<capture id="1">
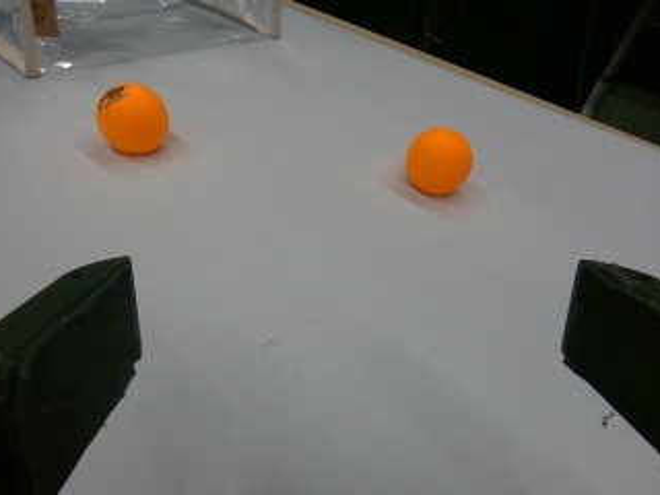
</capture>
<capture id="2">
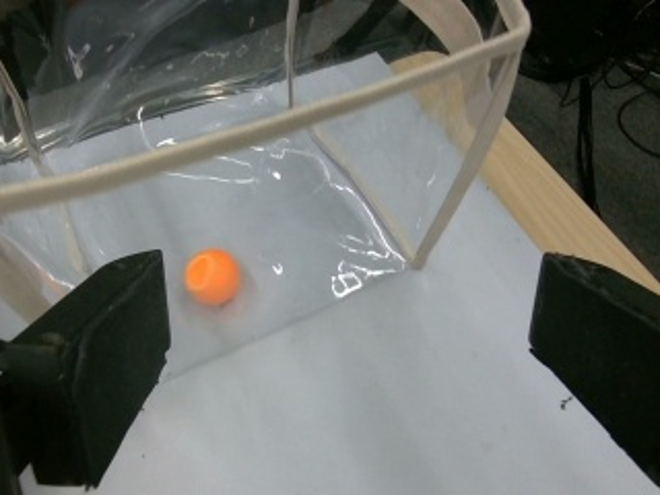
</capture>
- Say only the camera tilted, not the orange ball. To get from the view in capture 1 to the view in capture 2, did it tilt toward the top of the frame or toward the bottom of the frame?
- toward the top of the frame
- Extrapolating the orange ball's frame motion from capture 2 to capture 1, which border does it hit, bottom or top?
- top
